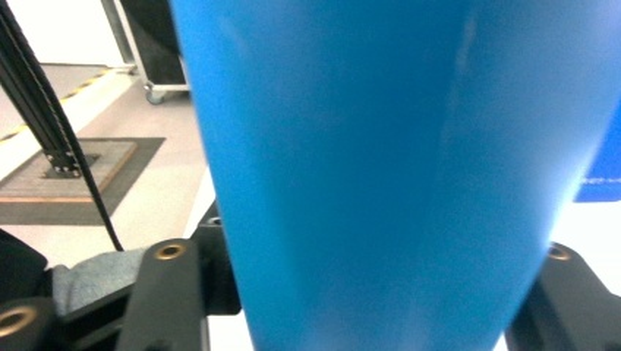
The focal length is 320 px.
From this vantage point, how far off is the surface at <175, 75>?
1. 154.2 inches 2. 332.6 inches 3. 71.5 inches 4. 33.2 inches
3

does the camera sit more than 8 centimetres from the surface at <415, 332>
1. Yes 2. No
2

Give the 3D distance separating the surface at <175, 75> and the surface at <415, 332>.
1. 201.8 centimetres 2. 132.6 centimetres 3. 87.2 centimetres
1

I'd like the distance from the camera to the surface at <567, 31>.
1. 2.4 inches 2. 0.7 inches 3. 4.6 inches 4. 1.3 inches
4

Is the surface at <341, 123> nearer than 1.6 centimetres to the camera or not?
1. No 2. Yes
1

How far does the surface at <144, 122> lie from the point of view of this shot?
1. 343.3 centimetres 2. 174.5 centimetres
2

